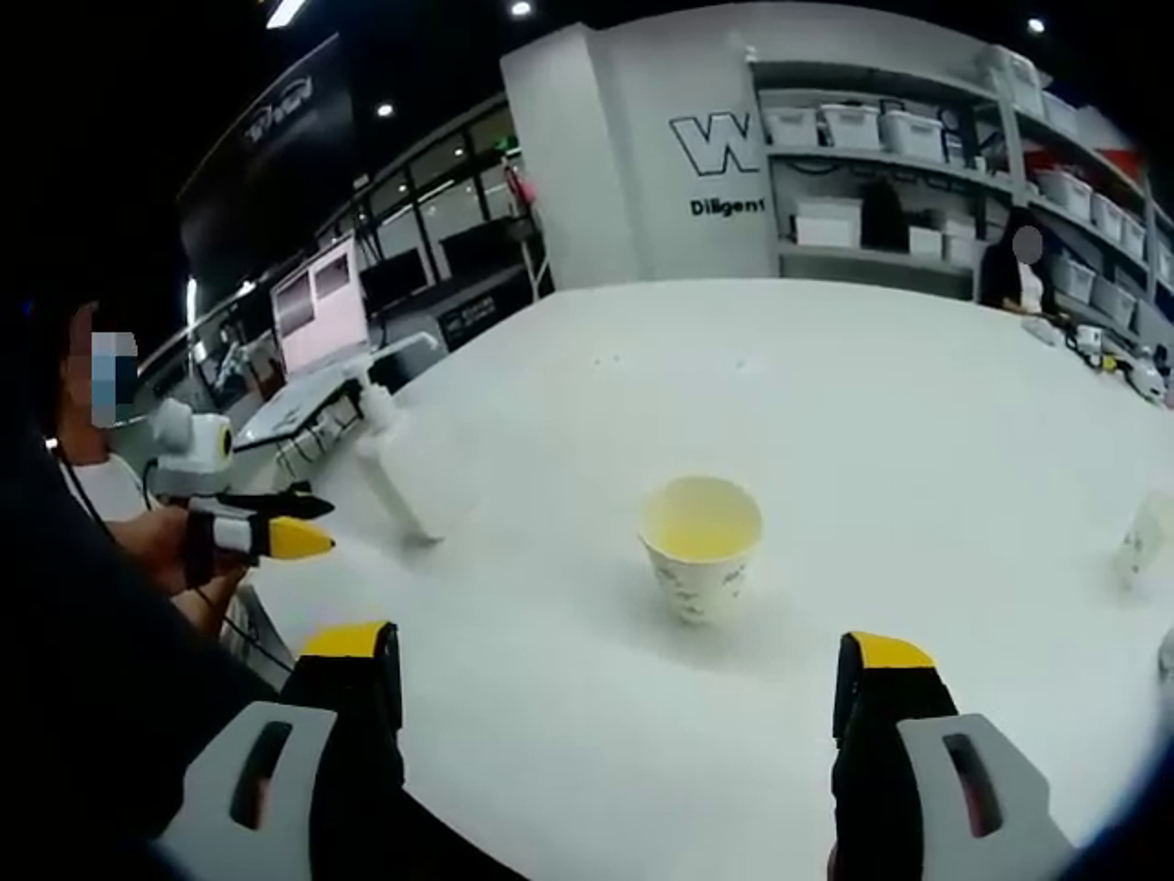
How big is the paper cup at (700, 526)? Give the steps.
True size ~ 8.4 cm
Edge pixels: (673, 604), (717, 479)
Size in pixels = sqrt((717 - 673)**2 + (604 - 479)**2) = 133 px
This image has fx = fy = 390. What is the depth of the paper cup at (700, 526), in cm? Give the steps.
Depth = focal length * true size / size in pixels = 390 * 8.4 / 133 = 24.6 cm
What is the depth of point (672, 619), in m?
0.25
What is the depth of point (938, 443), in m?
0.32
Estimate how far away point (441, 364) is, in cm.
88.6
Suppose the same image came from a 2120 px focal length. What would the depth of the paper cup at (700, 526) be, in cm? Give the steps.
Depth = focal length * true size / size in pixels = 2120 * 8.4 / 133 = 133.9 cm
